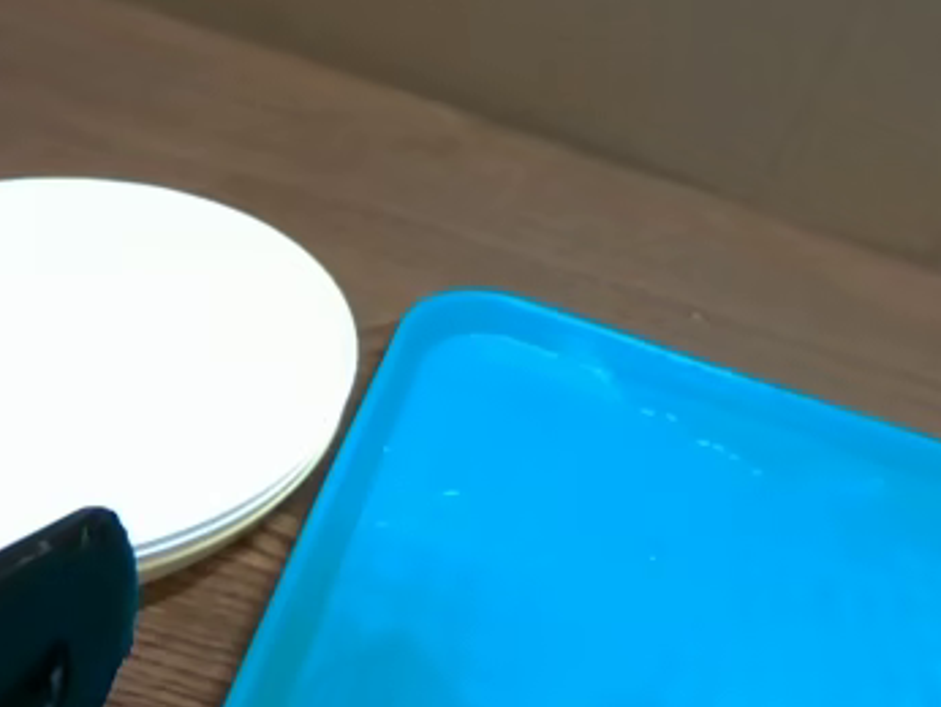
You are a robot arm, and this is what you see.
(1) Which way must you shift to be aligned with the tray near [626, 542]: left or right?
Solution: right
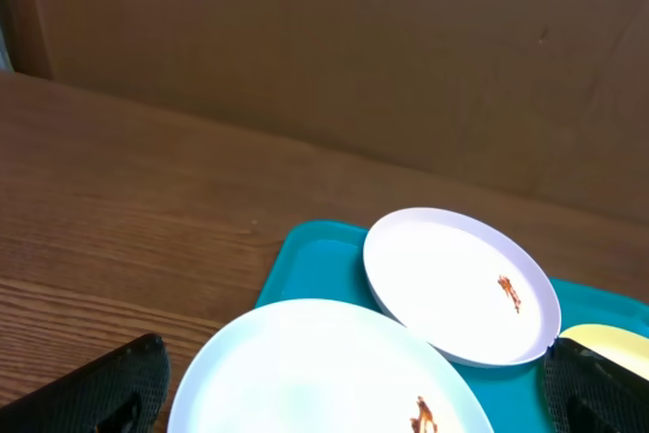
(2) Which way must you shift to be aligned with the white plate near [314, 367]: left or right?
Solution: left
